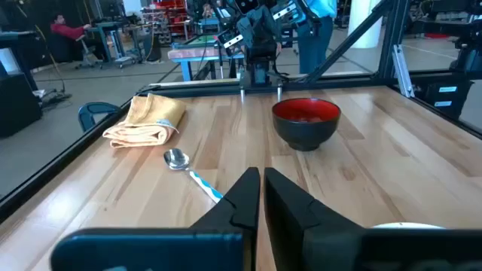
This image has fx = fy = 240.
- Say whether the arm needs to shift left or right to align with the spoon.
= left
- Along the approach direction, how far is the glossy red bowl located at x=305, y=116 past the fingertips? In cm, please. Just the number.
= 35.4
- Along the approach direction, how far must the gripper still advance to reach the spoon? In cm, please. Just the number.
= 27.9
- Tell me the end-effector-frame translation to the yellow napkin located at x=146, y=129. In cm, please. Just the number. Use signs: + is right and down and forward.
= [-19.4, 8.6, 34.1]
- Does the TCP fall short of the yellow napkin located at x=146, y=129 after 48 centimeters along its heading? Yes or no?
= No.
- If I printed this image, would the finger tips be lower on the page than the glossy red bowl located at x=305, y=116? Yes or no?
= Yes.
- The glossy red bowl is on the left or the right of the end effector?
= right
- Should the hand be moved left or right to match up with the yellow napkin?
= left
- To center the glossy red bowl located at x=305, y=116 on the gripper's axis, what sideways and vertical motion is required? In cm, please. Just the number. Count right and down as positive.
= [10.7, 6.5]
